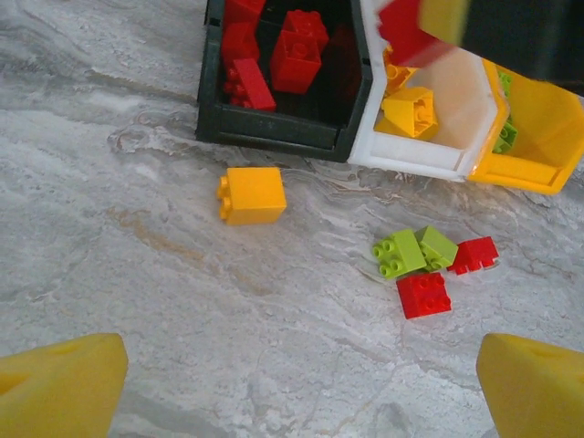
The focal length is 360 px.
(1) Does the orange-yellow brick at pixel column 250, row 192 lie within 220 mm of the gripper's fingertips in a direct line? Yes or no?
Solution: yes
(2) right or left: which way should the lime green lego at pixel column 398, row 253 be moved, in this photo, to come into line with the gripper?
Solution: left
